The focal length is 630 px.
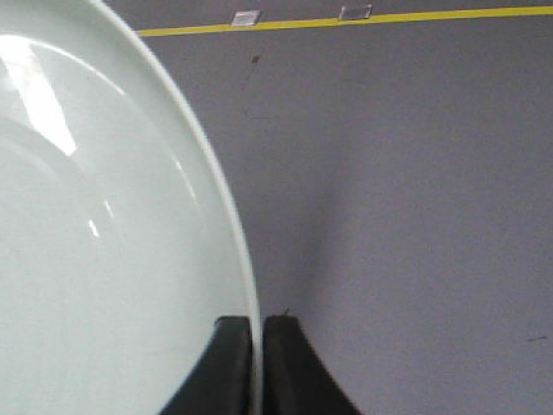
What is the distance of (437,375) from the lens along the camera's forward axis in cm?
125.2

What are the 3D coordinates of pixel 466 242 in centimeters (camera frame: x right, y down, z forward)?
(44.0, 8.2, 148.2)

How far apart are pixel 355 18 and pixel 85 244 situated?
235.1cm

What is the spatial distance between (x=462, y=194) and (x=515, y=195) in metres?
0.121

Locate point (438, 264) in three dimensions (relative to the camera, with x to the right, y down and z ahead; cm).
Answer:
(36.8, 13.0, 145.1)

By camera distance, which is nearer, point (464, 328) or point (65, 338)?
point (65, 338)

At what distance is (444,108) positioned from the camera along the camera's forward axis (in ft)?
6.132

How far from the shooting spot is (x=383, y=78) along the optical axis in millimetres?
2038

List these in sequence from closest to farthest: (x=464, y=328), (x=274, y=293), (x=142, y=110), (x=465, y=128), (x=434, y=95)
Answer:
1. (x=142, y=110)
2. (x=464, y=328)
3. (x=274, y=293)
4. (x=465, y=128)
5. (x=434, y=95)

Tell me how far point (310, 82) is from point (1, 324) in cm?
200.0

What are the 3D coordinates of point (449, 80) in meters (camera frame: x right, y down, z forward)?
(0.534, -0.394, 1.967)

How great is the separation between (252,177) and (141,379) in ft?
5.395

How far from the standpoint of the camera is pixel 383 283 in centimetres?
143.6

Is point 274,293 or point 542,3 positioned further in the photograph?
point 542,3

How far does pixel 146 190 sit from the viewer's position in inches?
6.08

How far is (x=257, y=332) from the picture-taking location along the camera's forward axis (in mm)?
111

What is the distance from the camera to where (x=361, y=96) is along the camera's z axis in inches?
78.28

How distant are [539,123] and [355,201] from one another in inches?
22.06

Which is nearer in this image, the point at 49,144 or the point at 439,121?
the point at 49,144

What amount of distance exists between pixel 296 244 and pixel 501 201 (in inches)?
19.99

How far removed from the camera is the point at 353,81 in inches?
81.16

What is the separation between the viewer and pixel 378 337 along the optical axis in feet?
4.384

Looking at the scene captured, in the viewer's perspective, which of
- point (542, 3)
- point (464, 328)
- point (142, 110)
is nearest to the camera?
point (142, 110)
